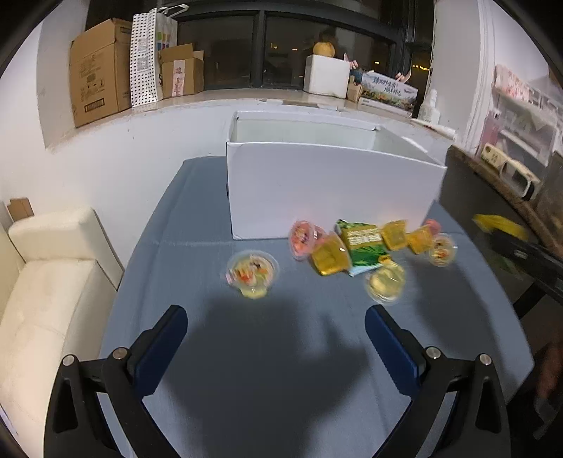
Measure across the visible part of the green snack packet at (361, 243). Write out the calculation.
True size: about 6.0 cm
Edge pixels: (354, 222), (370, 270)
Size in pixels = sqrt((370 - 354)^2 + (270 - 222)^2) = 51 px
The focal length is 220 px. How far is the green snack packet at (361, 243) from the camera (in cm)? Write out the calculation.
Depth = focal length * true size / size in pixels = 220 * 6.0 / 51 = 25.9 cm
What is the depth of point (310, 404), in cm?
13.3
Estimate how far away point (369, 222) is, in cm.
26.7
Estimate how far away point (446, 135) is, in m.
0.559
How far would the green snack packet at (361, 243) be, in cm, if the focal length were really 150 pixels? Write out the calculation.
Depth = focal length * true size / size in pixels = 150 * 6.0 / 51 = 17.6 cm
